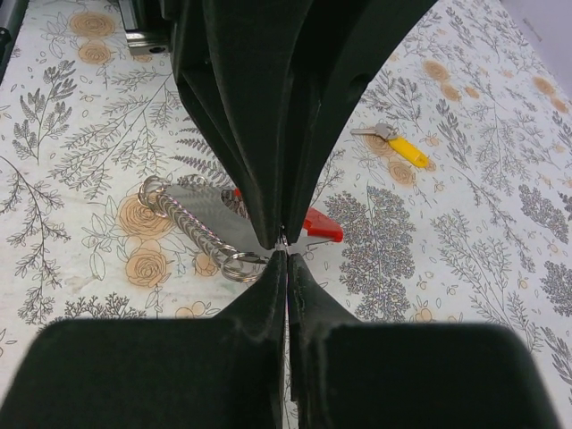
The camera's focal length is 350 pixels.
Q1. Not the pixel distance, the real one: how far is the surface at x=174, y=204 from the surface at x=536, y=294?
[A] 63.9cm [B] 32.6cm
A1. [B]

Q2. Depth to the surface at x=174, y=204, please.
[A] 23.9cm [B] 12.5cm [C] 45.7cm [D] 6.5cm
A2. [A]

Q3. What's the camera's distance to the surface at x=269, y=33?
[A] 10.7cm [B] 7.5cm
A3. [B]

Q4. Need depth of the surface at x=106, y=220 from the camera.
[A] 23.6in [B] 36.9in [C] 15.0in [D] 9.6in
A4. [D]

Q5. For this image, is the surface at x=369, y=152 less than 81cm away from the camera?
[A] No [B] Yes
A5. [B]

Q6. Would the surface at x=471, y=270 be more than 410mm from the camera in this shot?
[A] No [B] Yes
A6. [A]

